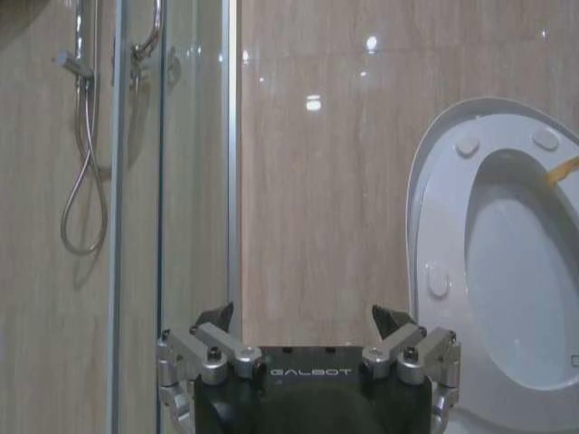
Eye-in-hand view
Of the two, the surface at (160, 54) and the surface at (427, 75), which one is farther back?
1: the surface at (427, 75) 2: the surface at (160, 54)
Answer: 1: the surface at (427, 75)
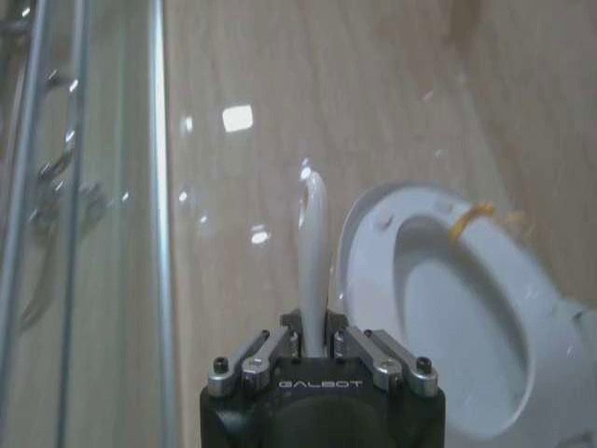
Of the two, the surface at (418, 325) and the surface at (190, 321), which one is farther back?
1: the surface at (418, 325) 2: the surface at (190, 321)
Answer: 2: the surface at (190, 321)
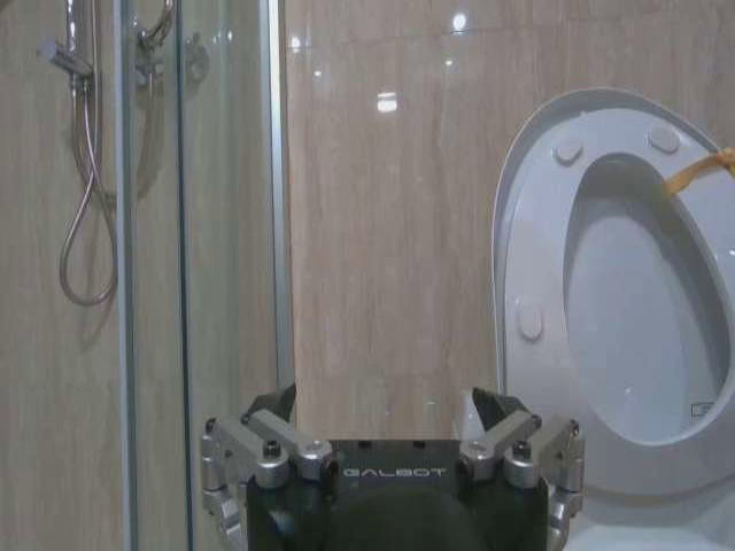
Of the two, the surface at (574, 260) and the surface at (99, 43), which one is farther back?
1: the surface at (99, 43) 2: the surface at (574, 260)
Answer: 1: the surface at (99, 43)
